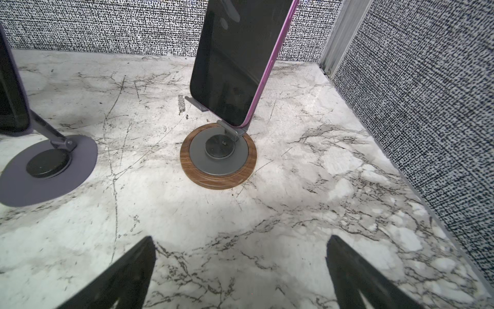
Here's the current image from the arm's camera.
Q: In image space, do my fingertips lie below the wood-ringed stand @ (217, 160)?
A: yes
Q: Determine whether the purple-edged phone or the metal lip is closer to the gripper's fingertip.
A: the metal lip
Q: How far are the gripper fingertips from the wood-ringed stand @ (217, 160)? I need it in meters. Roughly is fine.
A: 0.11 metres
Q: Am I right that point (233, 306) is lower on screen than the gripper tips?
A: yes
